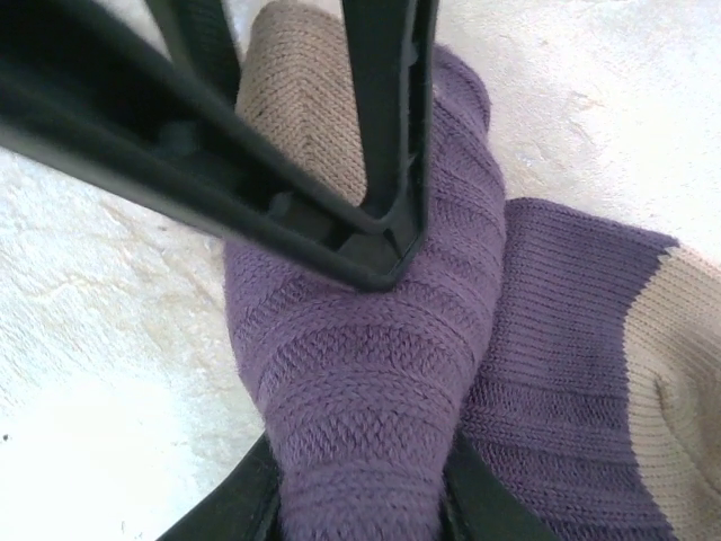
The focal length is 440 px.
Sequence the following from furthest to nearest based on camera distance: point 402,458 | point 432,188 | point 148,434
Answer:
point 148,434, point 432,188, point 402,458

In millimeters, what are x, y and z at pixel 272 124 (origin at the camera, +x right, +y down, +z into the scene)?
(-16, -26, 81)

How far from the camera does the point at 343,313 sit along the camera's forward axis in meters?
0.07

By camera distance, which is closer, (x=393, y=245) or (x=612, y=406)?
(x=393, y=245)

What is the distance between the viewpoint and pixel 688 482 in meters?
0.09

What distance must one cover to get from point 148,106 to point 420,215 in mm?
44

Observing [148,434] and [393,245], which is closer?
[393,245]

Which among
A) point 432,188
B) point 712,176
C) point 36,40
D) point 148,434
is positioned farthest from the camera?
point 712,176

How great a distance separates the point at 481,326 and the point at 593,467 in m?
0.04

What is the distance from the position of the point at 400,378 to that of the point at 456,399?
0.01m

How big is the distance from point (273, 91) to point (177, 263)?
5.7cm

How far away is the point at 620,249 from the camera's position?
109 mm

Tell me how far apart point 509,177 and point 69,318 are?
12.8 cm

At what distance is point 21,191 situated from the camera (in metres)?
0.12

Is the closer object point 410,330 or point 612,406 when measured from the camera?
point 410,330

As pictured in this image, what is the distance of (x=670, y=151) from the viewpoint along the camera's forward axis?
0.15 meters

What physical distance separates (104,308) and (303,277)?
0.232 feet

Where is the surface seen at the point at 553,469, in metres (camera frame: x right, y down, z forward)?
(0.039, 0.040, 0.087)

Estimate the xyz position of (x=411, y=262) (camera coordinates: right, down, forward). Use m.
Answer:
(0.009, -0.001, 0.071)

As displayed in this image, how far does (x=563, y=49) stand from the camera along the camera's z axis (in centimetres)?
16.1

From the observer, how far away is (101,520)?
9.4cm

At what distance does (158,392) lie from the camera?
10.4cm

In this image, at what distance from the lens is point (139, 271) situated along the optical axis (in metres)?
0.12
